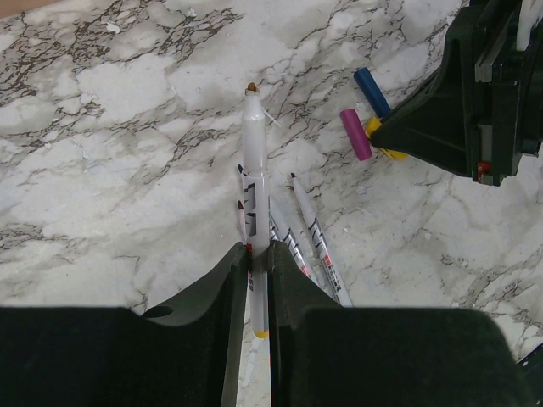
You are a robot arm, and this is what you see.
What depth does the camera see the surface at column 166, row 259 at?
9 inches
What depth does the camera see the surface at column 222, row 197 at?
10 inches
What depth does the camera see the surface at column 331, row 216 at?
10 inches
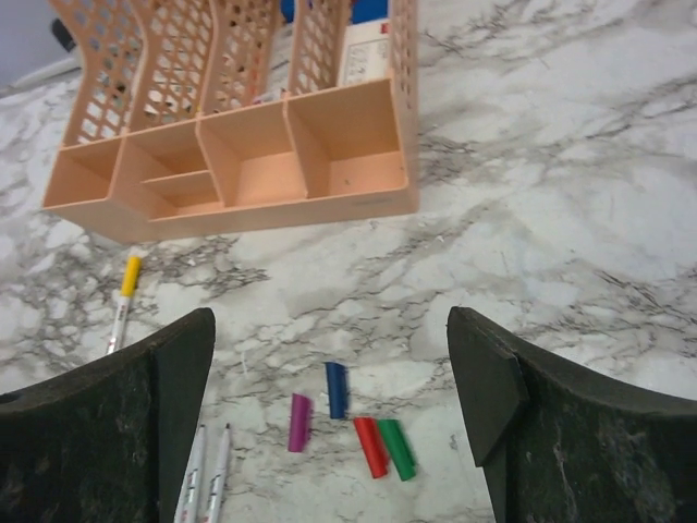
What depth does the camera see the surface at column 331, row 59 at?
16 inches
What depth does the camera see the surface at column 243, row 238 at?
16 inches
What depth does the camera see the surface at column 45, row 27 at?
23 inches
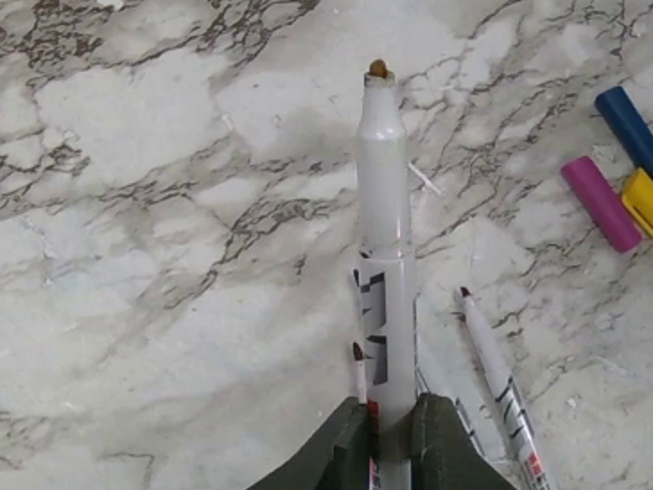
What depth does the camera see the surface at column 45, row 420 at?
9 inches
What depth does the camera see the surface at column 609, row 122 at?
11 inches
What depth does the camera see the surface at column 440, row 130 at?
11 inches
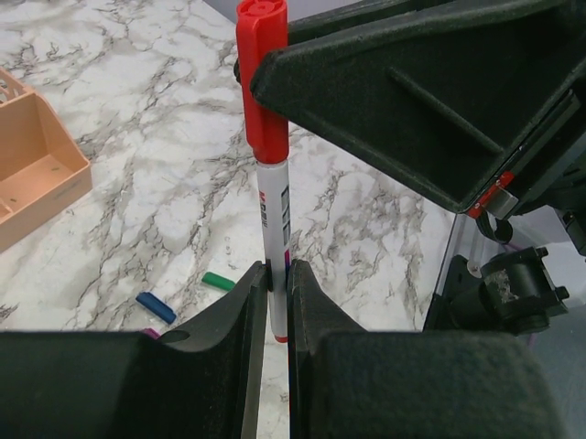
What depth does the camera see the surface at column 440, row 177 at?
5 inches
What depth does the camera see the surface at column 25, row 104 at?
13 inches
What depth does the camera see the surface at column 143, row 239 at?
15 inches
